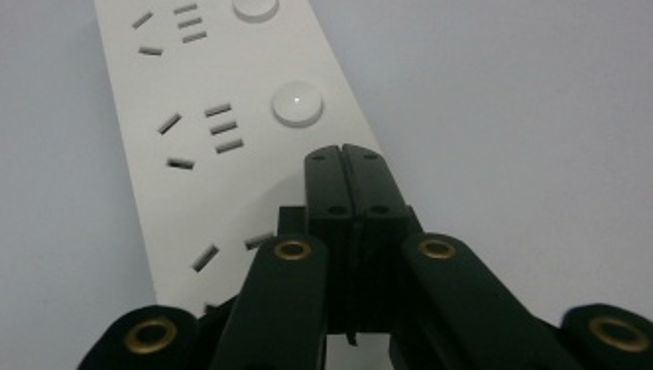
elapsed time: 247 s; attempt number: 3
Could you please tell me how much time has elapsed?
The elapsed time is 247 seconds.

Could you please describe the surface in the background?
A plain, pale grey-white surface

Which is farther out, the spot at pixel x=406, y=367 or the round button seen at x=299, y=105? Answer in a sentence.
Of the spot at pixel x=406, y=367 and the round button seen at x=299, y=105, the one with the larger depth is the round button seen at x=299, y=105.

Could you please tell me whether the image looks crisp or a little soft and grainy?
A little soft and grainy

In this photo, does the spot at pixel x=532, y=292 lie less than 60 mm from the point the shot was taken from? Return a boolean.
false

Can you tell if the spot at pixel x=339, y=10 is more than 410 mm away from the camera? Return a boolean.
false

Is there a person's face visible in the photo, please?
No, there isn't.

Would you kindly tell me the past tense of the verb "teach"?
Taught

